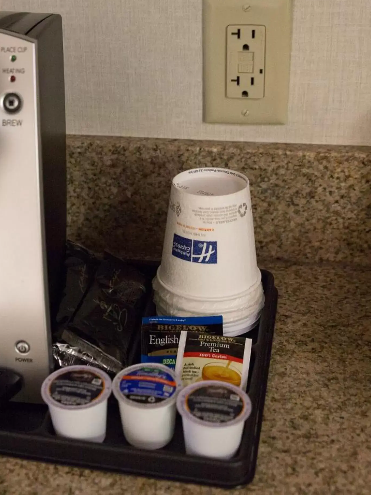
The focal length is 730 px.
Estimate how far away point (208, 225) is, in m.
0.711
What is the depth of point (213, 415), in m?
0.580
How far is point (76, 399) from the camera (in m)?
0.608
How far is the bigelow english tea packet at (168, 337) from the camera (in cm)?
69.6
